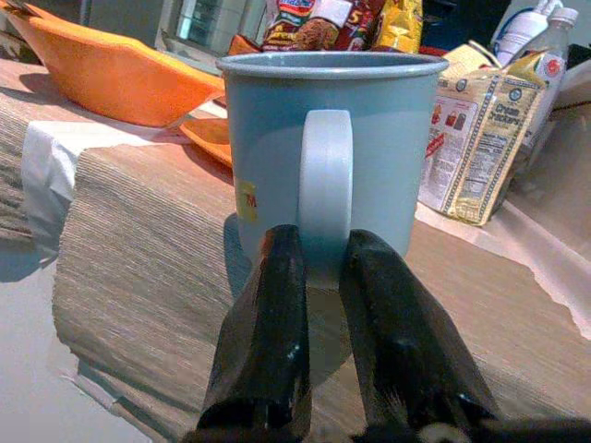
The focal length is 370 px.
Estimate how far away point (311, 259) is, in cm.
9.5
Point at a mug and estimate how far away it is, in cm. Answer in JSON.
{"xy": [329, 126], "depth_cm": 9.8}
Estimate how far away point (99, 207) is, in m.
0.22
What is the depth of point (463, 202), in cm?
48.2
